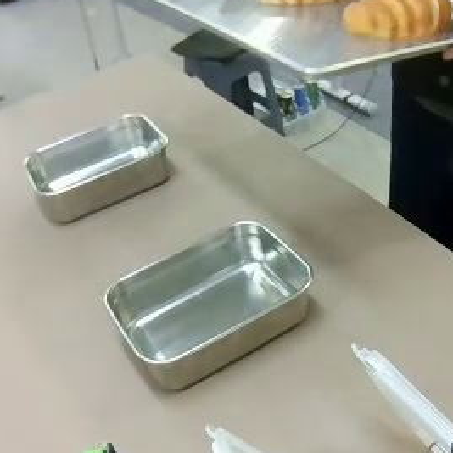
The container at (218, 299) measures 0.192 metres across.
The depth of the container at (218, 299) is 0.647 metres.
